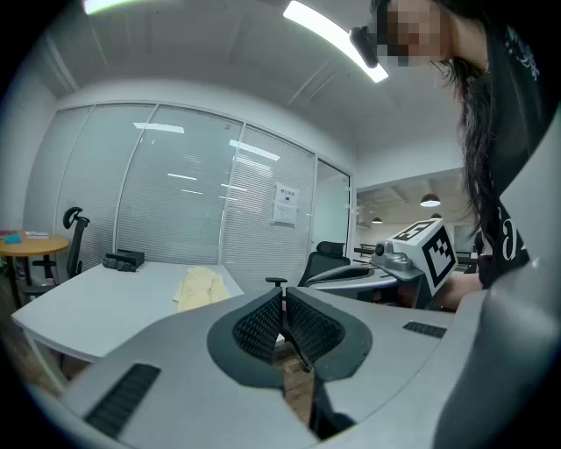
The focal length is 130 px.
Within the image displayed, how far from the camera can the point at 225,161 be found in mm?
1242

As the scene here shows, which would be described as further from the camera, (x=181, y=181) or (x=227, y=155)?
(x=227, y=155)

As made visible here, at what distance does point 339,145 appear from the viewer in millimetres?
2116

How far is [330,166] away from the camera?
2025 mm

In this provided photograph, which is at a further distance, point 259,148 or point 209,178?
point 259,148

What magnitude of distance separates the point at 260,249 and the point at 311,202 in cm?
92.2

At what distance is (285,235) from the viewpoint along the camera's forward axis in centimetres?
155.6

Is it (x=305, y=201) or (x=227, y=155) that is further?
(x=305, y=201)

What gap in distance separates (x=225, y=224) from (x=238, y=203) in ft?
0.82

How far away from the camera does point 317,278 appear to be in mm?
177

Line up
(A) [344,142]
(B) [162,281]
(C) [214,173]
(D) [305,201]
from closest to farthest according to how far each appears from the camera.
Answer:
(B) [162,281] < (C) [214,173] < (D) [305,201] < (A) [344,142]

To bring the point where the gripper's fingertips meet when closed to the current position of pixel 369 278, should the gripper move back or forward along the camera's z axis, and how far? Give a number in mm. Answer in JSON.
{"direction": "forward", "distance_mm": 21}

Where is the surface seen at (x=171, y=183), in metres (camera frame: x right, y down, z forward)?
(-1.012, -0.373, 0.996)

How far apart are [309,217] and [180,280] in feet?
5.03

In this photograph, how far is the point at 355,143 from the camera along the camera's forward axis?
2.39 m

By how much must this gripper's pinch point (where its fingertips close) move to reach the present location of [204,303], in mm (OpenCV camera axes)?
(-336, 294, 366)

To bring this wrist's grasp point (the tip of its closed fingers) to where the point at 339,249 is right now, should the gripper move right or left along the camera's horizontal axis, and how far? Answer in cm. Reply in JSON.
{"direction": "right", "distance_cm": 57.4}

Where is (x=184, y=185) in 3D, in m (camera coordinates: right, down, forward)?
(-0.900, -0.361, 1.058)

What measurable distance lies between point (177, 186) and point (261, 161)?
920mm

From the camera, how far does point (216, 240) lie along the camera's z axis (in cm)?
120.3

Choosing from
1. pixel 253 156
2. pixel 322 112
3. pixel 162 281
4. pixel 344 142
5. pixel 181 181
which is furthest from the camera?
pixel 344 142

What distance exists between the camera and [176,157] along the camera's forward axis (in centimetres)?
100.4

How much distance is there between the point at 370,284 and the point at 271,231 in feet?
4.50

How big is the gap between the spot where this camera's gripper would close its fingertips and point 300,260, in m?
1.61

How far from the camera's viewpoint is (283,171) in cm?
156.3

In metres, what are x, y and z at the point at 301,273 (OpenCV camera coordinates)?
(0.267, 0.644, 1.654)

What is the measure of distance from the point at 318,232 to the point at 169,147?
204.6 cm
